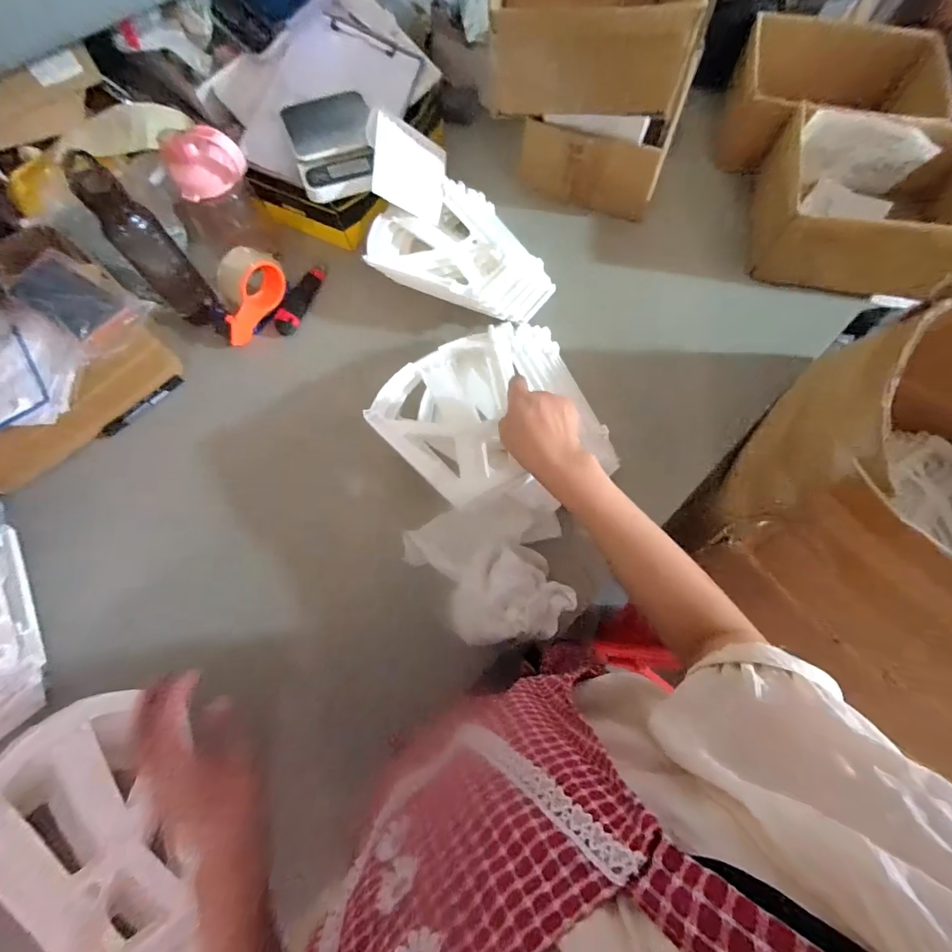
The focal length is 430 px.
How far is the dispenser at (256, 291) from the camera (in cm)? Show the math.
Endpoints: (242, 246), (242, 346)
True size ≈ 15.8 cm
Size in pixels = 346 - 246 = 100 px
Depth = focal length × true size / size in pixels = 430 × 15.8 / 100 = 67.9 cm
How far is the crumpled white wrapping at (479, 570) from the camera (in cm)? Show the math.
Endpoints: (405, 534), (560, 534)
True size ≈ 19.5 cm
Size in pixels = 560 - 405 = 155 px
Depth = focal length × true size / size in pixels = 430 × 19.5 / 155 = 54.1 cm
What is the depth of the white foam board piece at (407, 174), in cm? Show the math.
Endpoints: (376, 110), (436, 224)
True size ≈ 20.7 cm
Size in pixels = √((436 - 376)² + (224 - 110)²) = 129 px
Depth = focal length × true size / size in pixels = 430 × 20.7 / 129 = 69.0 cm
